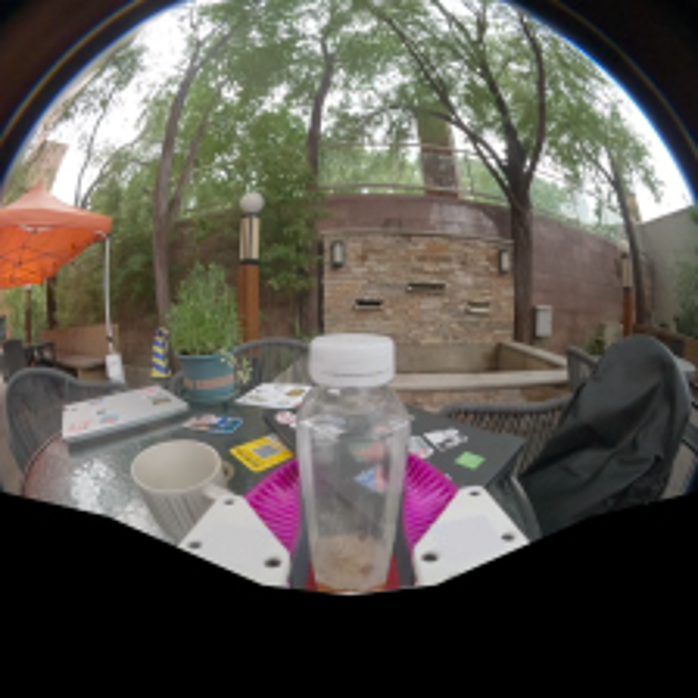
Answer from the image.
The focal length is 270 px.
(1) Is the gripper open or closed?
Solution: The gripper is partly open, with its fingers on either side of a clear bottle.
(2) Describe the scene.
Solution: A clear plastic bottle with a white cap is between the gripper's fingers at an outdoor patio table. A ribbed mug, a potted plant, laptops and stickers are on the table, with chairs around it and something black draped over one of them. Behind are trees, an orange canopy and a wall with a stone-faced section.
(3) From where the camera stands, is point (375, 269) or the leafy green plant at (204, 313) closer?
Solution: leafy green plant at (204, 313)
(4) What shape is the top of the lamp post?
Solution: The top of the lamp post is a round globe.
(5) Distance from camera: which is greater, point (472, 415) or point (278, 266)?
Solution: point (278, 266)
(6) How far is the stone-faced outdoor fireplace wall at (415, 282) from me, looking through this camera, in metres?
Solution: 3.35
